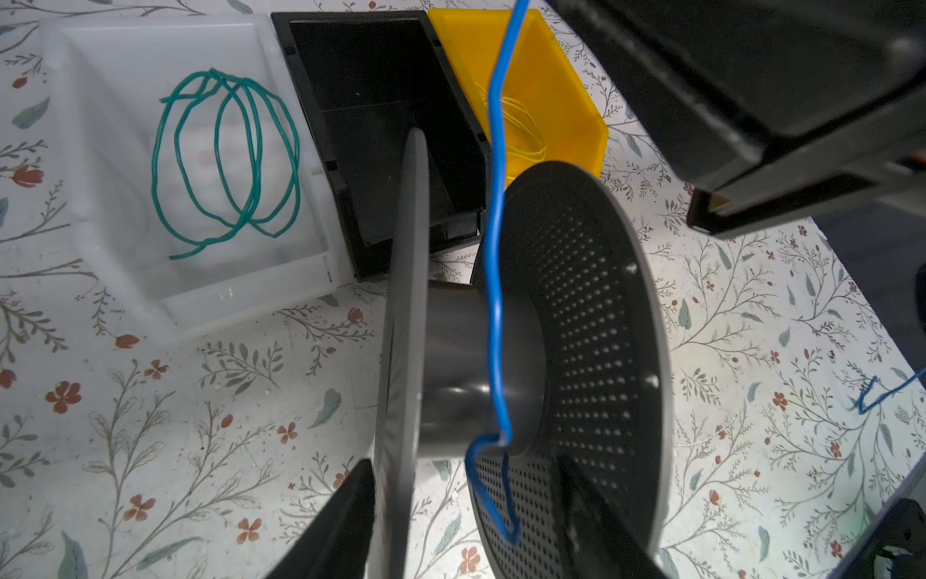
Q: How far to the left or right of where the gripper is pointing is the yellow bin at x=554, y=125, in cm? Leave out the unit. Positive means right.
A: +10
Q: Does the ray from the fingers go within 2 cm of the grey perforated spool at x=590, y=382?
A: No.
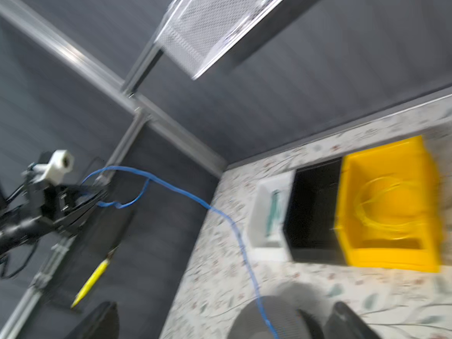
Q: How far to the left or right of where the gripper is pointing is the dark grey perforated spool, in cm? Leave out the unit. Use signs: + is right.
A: +5
